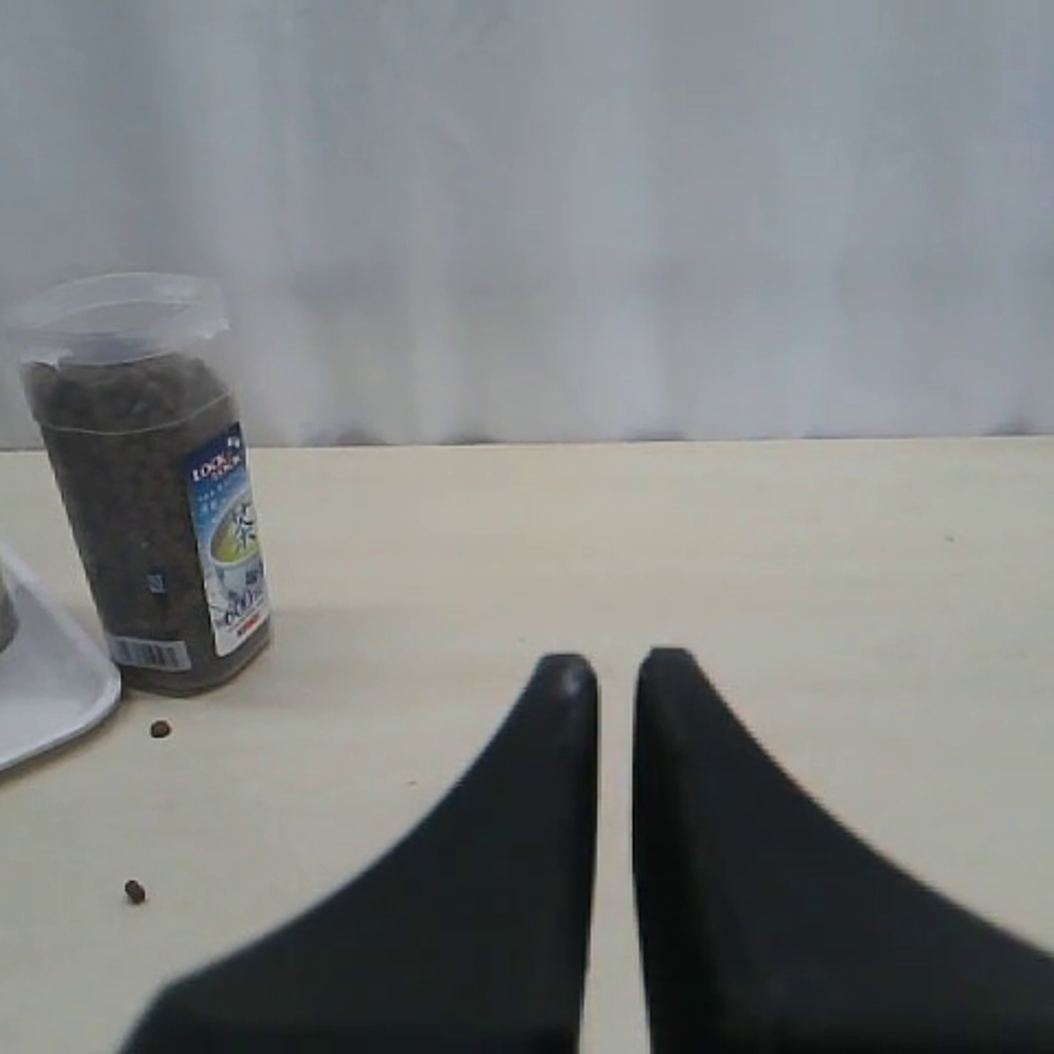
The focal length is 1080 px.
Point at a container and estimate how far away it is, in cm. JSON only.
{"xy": [132, 407], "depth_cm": 41.4}
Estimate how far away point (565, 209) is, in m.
0.65
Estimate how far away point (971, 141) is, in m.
0.62
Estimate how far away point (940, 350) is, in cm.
68.7
